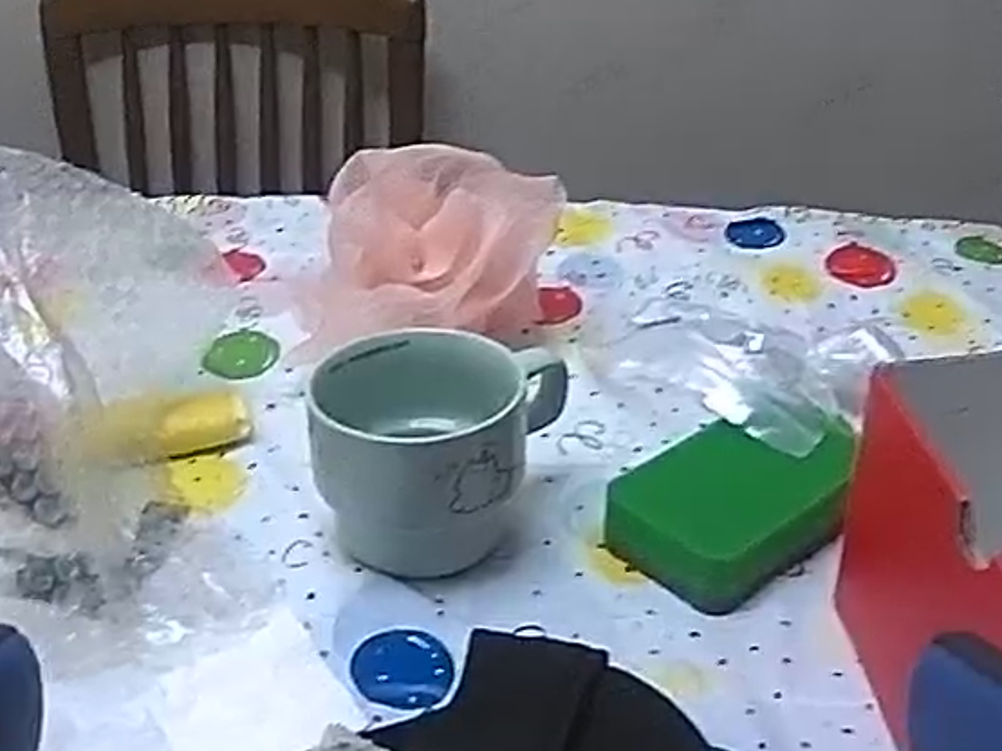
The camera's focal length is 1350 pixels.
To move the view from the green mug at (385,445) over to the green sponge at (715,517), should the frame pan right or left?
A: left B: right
B
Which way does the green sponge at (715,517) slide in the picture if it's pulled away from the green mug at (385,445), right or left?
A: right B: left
A
